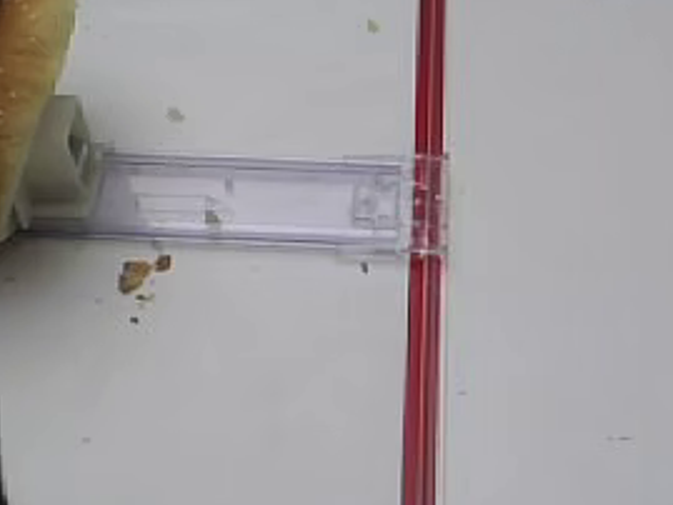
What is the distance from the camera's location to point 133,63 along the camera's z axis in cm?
44.9

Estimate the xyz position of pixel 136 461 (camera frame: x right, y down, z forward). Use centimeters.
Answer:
(-5.8, 6.0, 36.8)

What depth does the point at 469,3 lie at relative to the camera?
1.522ft

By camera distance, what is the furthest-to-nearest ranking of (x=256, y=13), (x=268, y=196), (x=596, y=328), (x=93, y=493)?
(x=256, y=13) > (x=268, y=196) > (x=596, y=328) > (x=93, y=493)

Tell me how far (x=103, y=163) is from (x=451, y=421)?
150 millimetres

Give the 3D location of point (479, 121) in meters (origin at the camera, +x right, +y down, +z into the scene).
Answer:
(0.051, -0.047, 0.433)

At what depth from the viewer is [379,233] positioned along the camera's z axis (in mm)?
409

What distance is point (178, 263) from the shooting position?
0.404m

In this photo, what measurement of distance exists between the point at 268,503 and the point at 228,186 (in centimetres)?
11.3

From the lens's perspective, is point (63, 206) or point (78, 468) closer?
point (78, 468)

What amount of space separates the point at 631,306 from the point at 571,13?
5.08 inches

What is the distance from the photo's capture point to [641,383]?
14.90 inches

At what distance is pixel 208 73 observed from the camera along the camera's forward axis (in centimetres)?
44.7

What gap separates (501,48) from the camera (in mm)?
452

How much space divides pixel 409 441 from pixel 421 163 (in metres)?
0.102

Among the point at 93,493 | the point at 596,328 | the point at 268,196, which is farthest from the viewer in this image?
the point at 268,196

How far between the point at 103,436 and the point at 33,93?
0.340ft

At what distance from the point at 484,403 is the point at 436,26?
155mm

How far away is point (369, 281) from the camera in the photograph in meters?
0.399

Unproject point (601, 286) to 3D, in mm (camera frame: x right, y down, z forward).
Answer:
(86, 11, 397)

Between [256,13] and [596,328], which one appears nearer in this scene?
[596,328]

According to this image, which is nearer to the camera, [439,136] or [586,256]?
[586,256]

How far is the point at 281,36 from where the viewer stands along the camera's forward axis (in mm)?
456
